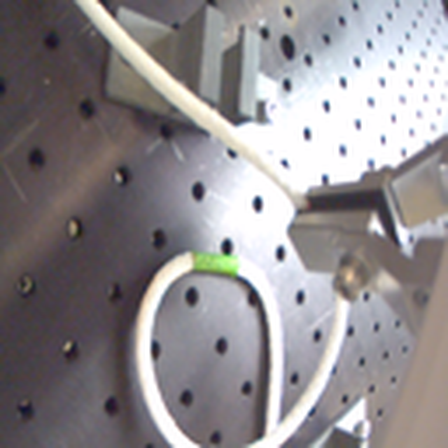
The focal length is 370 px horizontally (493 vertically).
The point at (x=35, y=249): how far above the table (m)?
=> Its height is 0.000 meters.
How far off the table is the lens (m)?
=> It's 0.135 meters up.
